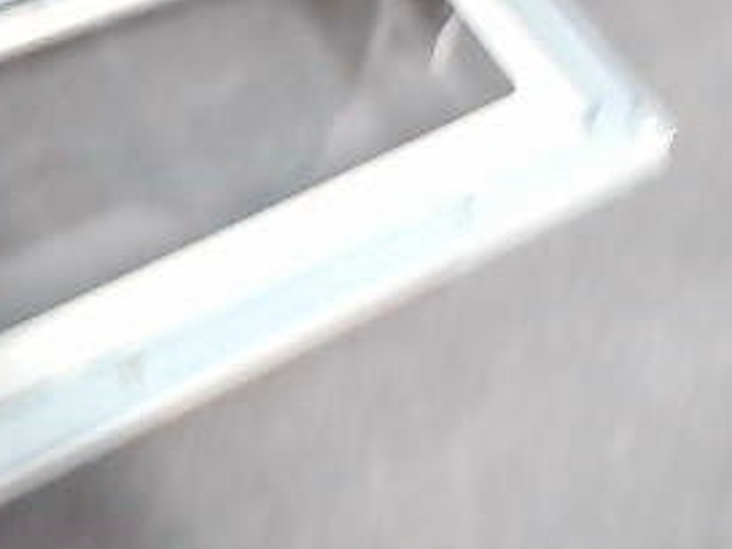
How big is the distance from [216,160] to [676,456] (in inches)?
7.64

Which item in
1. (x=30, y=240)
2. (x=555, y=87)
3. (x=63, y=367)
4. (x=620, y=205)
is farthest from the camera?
(x=620, y=205)

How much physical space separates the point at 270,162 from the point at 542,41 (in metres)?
0.108

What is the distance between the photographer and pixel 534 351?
1.418 feet

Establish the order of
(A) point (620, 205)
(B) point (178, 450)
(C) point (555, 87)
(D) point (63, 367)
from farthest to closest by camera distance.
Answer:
(A) point (620, 205) > (C) point (555, 87) > (B) point (178, 450) > (D) point (63, 367)

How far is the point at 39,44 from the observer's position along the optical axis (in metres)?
0.454

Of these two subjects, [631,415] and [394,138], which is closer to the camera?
[631,415]

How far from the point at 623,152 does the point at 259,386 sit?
0.149 meters

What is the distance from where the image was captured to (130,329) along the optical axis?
0.367 metres

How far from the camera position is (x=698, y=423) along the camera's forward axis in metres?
0.432

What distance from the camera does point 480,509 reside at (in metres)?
0.399

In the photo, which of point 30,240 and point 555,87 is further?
point 555,87

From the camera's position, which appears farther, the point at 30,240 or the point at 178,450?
the point at 30,240

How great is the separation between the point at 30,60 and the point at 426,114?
14.7 cm

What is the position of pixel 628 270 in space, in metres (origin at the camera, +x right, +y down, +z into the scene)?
(0.098, -0.001, 0.457)

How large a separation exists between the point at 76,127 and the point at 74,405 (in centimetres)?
12.7

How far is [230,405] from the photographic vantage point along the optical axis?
0.400 metres

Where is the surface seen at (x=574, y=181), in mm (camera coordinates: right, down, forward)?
(71, -31, 416)

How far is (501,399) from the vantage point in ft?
1.378

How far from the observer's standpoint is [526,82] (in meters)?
0.442

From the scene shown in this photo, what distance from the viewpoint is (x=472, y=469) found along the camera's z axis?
405mm

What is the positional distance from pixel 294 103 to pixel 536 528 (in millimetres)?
181

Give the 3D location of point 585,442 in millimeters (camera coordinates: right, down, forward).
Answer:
(76, 58, 419)
